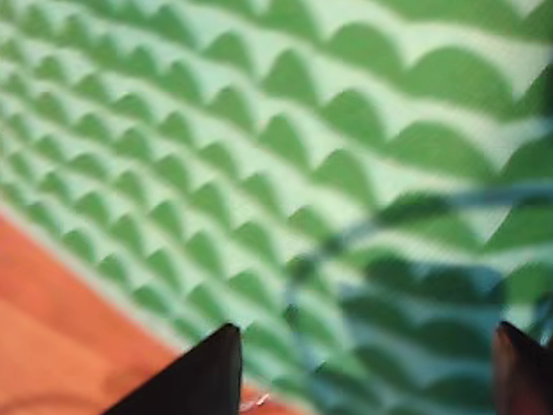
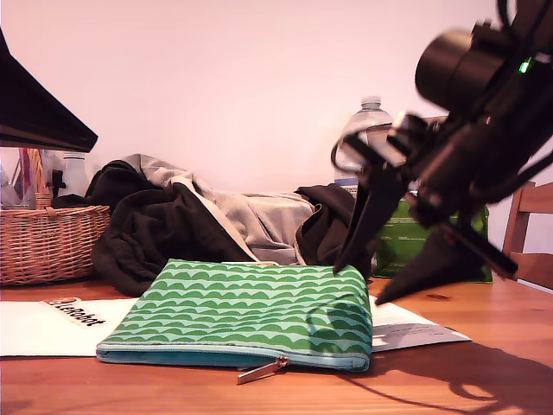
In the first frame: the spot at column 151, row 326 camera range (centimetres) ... 23
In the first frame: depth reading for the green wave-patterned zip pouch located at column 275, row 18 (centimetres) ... 16
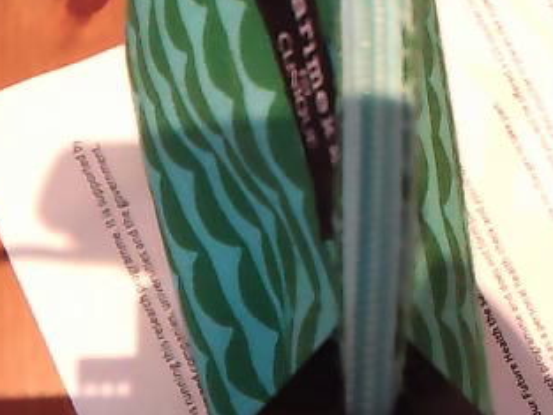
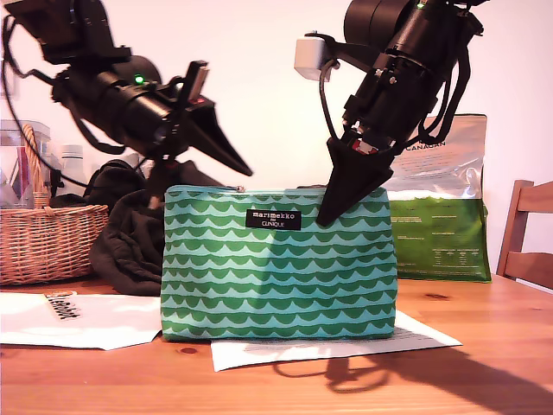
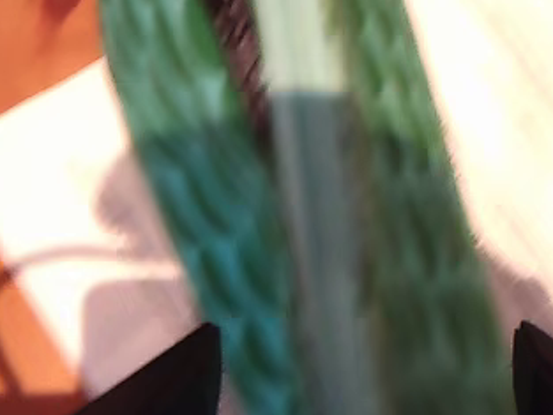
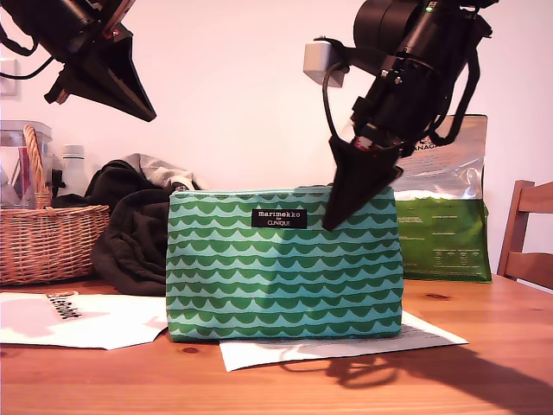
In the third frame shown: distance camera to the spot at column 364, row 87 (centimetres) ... 10
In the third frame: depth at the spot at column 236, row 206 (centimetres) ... 18
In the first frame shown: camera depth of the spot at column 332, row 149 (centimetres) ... 16
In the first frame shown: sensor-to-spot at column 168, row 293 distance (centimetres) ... 22
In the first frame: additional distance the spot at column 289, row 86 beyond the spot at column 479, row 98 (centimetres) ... 4
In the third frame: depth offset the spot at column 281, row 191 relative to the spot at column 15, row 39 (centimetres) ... -9
